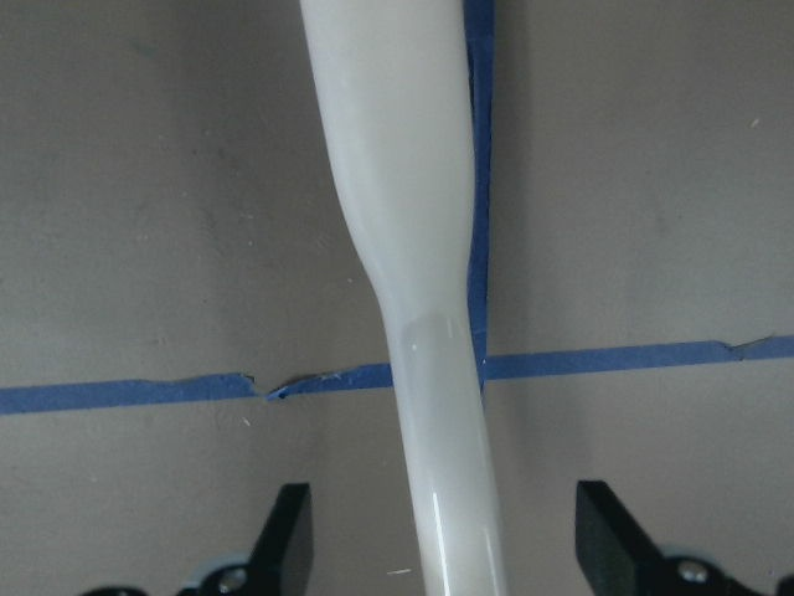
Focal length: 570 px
Seen from the wrist camera, the white brush at 390,68 is offset from the fingertips by 14 mm to the left.
In the wrist view, the vertical jog that puts the tool tip in line with the white brush at 390,68 is 116 mm up.
